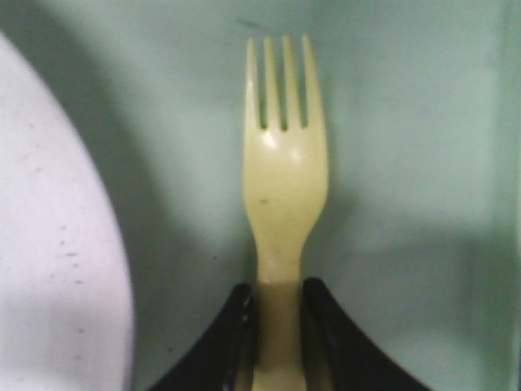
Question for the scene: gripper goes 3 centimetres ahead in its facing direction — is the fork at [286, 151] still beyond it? no
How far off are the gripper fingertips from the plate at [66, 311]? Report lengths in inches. 2.4 inches
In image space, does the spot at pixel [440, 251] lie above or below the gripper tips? above
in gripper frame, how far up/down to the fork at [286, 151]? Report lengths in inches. 1.7 inches up
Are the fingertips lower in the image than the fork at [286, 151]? yes
